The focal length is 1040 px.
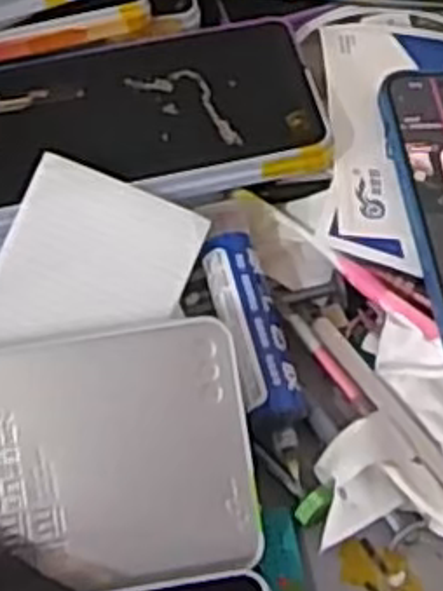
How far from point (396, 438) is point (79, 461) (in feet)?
0.438

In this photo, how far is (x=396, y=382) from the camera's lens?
47.0 cm

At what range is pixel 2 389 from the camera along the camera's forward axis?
41.5 cm

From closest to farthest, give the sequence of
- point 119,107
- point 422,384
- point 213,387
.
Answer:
1. point 213,387
2. point 422,384
3. point 119,107

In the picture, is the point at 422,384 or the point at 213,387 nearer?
the point at 213,387

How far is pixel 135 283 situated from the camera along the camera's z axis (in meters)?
0.461

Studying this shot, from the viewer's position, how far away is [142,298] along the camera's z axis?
46.1 centimetres

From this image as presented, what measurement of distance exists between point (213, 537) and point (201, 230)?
0.132 metres

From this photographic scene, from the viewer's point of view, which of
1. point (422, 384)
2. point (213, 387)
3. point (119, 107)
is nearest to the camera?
point (213, 387)

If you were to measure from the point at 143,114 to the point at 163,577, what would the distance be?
219mm

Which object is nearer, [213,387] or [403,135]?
[213,387]

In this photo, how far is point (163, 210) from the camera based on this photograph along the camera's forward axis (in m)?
0.460

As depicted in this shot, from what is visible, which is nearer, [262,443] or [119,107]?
[262,443]

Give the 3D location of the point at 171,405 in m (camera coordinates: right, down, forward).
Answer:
(-0.020, 0.044, 0.421)

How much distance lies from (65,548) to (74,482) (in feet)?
0.086

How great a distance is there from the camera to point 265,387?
1.462 ft

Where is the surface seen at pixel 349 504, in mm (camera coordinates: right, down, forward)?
(53, 86, 431)

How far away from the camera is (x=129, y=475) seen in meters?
0.422

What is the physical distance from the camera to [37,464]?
0.419 metres

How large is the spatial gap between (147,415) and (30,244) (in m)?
0.097

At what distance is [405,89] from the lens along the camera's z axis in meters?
0.505

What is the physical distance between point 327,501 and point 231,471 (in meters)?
0.044

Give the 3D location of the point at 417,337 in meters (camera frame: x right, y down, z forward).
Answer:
(0.088, 0.019, 0.461)
